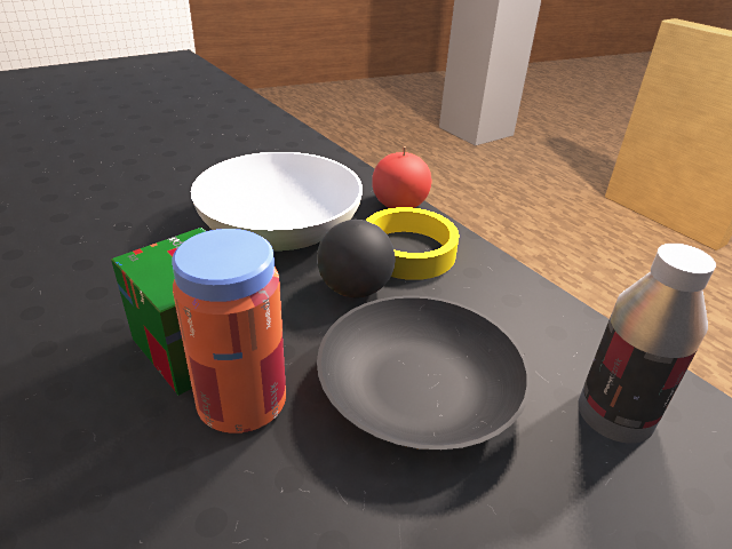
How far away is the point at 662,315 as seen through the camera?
0.319 metres

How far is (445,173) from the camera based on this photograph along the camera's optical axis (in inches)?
86.53

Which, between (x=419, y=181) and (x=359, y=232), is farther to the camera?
(x=419, y=181)

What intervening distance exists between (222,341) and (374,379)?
132 millimetres

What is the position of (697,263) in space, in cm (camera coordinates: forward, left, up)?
(31.2, -18.5, 0.6)

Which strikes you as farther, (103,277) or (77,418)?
(103,277)

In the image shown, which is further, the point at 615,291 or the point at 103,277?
the point at 615,291

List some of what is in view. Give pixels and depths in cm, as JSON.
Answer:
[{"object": "bowl", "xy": [278, 197], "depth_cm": 61.2}, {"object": "ball", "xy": [356, 259], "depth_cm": 44.4}, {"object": "jar", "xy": [231, 327], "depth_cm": 30.8}]

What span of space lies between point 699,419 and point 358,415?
0.241 m

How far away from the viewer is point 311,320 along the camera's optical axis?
0.460m

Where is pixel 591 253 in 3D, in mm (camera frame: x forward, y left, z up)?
(1766, -714, 67)

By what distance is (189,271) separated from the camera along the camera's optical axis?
29.8 centimetres

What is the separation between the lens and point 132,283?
0.369 metres

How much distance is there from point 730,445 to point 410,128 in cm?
232.9

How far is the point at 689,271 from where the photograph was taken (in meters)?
0.305

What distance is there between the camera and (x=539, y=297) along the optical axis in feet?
1.636

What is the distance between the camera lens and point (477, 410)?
0.383 m

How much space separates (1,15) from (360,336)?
0.904m
